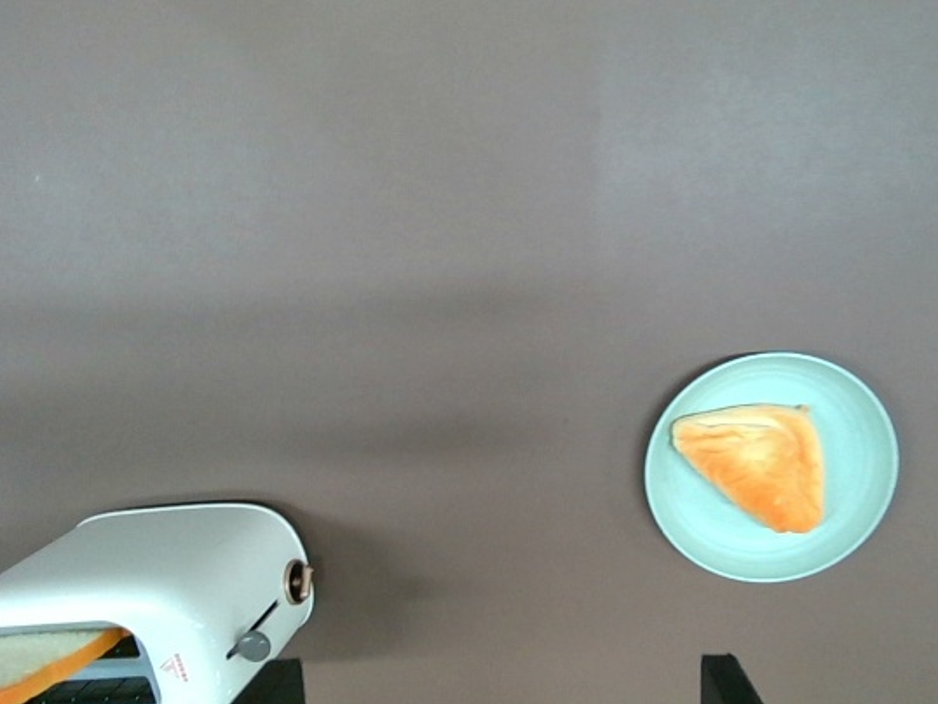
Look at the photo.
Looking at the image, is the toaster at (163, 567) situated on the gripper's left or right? Going by the photo, left.
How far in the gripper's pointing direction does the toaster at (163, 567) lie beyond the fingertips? Around 334 millimeters forward.
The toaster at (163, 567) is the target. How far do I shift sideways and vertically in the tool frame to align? The gripper should go 284 millimeters left and 101 millimeters down.
